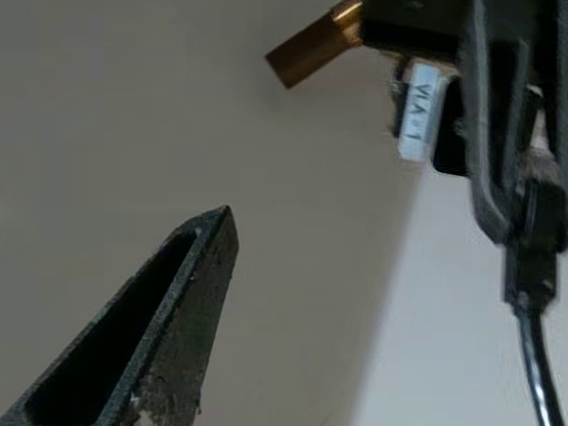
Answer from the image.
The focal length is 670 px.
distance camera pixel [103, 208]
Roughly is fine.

0.48 metres.

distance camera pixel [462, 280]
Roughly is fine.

0.50 metres.

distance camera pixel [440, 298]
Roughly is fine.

0.49 metres.

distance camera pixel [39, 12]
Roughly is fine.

0.56 metres.

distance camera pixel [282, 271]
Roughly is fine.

0.48 metres.

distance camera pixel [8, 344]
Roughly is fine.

0.43 metres.

